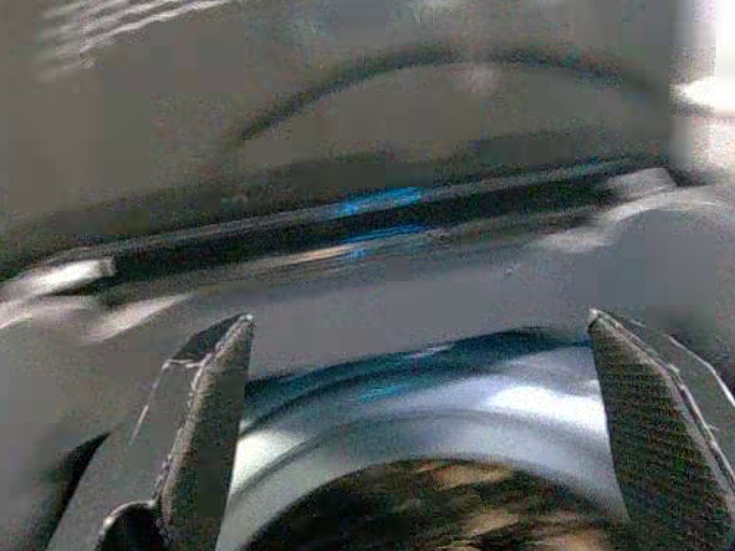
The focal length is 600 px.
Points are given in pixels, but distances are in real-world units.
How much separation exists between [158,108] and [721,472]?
0.322 meters

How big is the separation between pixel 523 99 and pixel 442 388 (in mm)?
214

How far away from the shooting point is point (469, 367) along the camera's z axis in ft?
1.449

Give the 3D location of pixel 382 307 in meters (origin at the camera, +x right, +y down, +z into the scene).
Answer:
(0.009, 0.019, 0.369)

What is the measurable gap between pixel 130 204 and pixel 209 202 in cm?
4.7

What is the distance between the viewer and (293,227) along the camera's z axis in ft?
1.198

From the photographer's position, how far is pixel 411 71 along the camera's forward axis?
34.2 cm

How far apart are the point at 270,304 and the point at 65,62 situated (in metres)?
0.171

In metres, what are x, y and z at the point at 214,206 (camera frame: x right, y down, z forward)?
(-0.094, -0.042, 0.363)

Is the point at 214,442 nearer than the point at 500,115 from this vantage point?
Yes

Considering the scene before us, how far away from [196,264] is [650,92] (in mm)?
292

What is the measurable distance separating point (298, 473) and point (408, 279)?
7.70 inches

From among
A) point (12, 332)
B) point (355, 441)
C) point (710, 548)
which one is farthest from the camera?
point (355, 441)

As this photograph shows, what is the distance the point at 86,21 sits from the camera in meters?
0.300

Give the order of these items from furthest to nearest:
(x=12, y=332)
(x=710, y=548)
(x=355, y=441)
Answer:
(x=355, y=441) → (x=12, y=332) → (x=710, y=548)

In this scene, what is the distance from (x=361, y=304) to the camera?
364 mm

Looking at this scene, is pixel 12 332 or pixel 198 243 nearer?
pixel 12 332

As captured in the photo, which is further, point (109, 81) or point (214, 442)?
point (109, 81)

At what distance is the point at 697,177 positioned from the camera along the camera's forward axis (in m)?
0.362

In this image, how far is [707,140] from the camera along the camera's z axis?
38.1 cm

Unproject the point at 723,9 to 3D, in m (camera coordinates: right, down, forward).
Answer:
(0.203, -0.151, 0.343)

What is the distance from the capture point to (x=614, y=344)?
9.8 centimetres

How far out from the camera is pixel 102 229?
356 mm
